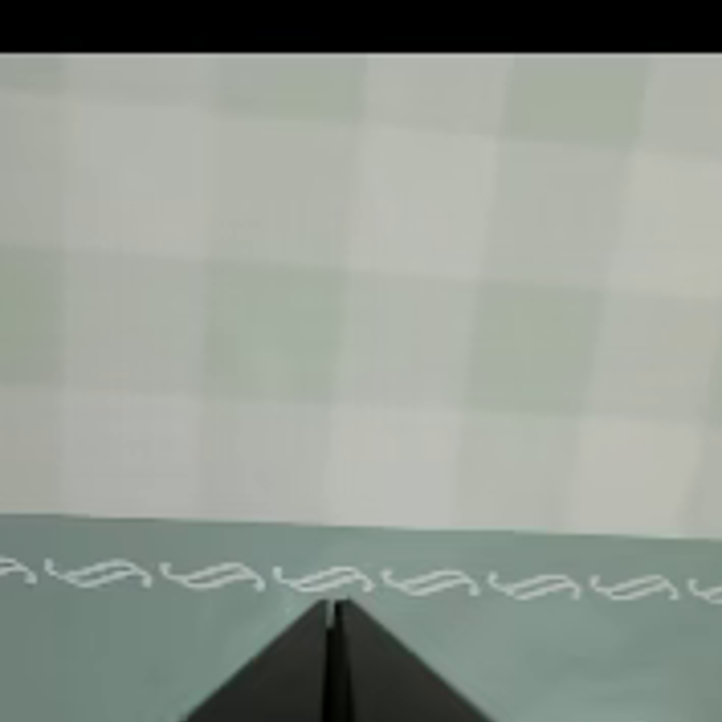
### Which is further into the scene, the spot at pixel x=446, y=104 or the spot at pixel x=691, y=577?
spot at pixel x=691, y=577

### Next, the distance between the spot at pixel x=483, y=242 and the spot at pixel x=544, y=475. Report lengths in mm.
84

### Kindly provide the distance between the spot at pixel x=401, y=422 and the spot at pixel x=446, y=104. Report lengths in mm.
99

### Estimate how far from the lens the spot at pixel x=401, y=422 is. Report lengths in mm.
309

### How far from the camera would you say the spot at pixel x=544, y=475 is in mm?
322

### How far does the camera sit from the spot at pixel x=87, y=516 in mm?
298

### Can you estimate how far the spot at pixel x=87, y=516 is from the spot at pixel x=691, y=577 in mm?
217

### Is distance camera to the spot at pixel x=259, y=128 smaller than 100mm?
Nope.

